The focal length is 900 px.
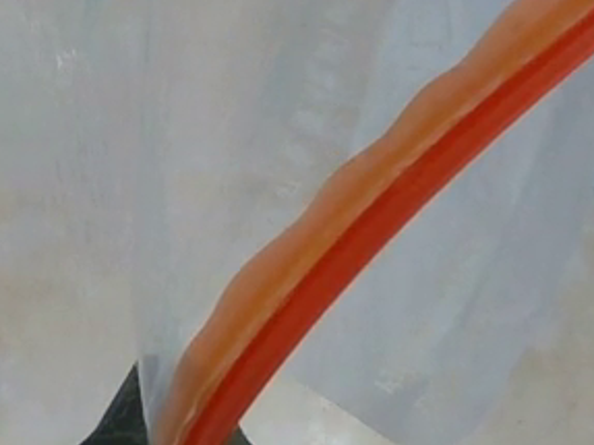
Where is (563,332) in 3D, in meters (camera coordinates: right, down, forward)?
(0.099, 0.042, 0.351)

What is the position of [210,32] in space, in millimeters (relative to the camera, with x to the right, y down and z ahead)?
(-31, -66, 313)

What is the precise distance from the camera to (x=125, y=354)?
0.988 ft

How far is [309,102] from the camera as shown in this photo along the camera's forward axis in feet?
1.060

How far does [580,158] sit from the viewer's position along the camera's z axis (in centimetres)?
34.9

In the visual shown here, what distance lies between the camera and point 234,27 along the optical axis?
0.316 m

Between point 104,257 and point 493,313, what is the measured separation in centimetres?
14.4

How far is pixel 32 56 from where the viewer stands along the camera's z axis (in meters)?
0.294

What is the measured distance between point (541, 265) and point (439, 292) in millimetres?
42

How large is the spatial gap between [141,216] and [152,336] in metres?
0.041

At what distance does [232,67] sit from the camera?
31.5 centimetres

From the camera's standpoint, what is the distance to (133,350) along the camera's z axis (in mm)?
302

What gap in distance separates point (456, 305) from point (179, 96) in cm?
12.6

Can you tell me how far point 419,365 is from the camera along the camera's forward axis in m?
0.331

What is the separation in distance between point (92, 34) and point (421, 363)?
0.541ft

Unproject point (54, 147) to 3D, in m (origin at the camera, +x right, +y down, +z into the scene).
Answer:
(-0.082, -0.025, 0.295)

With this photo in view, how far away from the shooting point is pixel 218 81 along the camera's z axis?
31.3 cm
